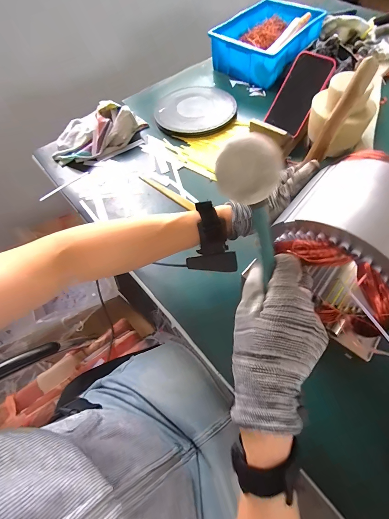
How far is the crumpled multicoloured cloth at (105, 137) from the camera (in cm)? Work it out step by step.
Endpoints: (56, 162), (133, 112)
Real size ≈ 20.0 cm
Apparent size = √((133 - 56)² + (162 - 112)²) = 92 px
Focal length ≈ 260 px
Depth = focal length · real size / apparent size = 260 · 20.0 / 92 = 56.5 cm
